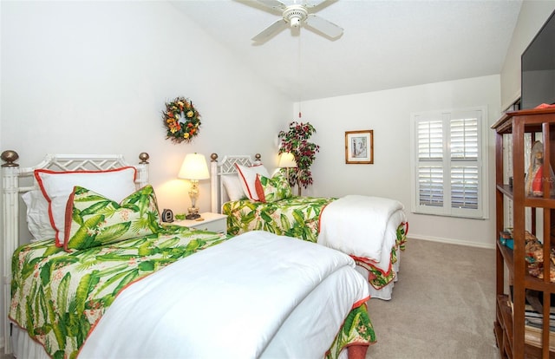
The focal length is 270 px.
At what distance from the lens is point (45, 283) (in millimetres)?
1426

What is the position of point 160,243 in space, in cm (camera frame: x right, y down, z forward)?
(-77, 42, 180)

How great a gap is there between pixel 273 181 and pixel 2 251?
2.61m

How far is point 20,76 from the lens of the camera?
6.56 feet

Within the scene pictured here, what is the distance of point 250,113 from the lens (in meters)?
4.34

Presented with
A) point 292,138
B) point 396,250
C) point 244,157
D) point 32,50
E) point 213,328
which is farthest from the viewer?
point 292,138

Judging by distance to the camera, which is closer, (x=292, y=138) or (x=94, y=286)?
(x=94, y=286)

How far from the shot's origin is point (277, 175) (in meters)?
3.94

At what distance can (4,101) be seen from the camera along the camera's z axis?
1.93m

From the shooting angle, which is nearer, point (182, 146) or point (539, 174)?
point (539, 174)

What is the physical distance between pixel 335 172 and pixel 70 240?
4264 millimetres

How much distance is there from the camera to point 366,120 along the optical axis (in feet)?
15.8

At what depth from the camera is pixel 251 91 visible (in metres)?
4.33

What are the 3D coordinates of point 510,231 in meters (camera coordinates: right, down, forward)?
(1.45, 0.32, 1.69)

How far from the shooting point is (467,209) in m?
4.05

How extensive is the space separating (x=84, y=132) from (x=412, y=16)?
346cm

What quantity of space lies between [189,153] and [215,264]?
234 cm

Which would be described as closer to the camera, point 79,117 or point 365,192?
point 79,117

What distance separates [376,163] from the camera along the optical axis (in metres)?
4.77

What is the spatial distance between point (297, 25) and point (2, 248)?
2.78 metres

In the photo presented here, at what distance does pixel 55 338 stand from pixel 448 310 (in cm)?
277

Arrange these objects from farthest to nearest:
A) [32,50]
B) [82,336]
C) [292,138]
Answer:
1. [292,138]
2. [32,50]
3. [82,336]

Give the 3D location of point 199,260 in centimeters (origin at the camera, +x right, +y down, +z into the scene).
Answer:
(-39, 40, 133)
